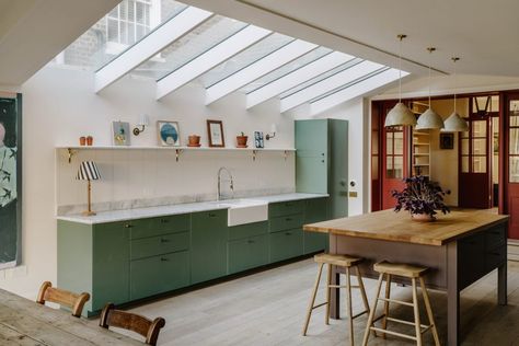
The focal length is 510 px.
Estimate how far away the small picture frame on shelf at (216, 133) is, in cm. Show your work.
Edge pixels: (214, 119), (217, 147)
True span ≈ 34.8 cm
Span in pixels = √((217 − 214)² + (147 − 119)²) = 28 px
Depth = focal length × true span ÷ span in pixels = 510 × 34.8 ÷ 28 = 633.9 cm
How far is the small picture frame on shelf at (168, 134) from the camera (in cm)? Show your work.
Edge pixels: (168, 120), (168, 146)
True span ≈ 28.9 cm
Span in pixels = 146 − 120 = 26 px
Depth = focal length × true span ÷ span in pixels = 510 × 28.9 ÷ 26 = 566.9 cm
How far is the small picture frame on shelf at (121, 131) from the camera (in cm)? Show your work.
Edge pixels: (121, 121), (121, 145)
True span ≈ 25.8 cm
Span in pixels = 145 − 121 = 24 px
Depth = focal length × true span ÷ span in pixels = 510 × 25.8 ÷ 24 = 548.2 cm
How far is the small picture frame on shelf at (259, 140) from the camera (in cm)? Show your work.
Edge pixels: (258, 131), (259, 148)
True span ≈ 23.8 cm
Span in pixels = √((259 − 258)² + (148 − 131)²) = 17 px
Depth = focal length × true span ÷ span in pixels = 510 × 23.8 ÷ 17 = 714.0 cm
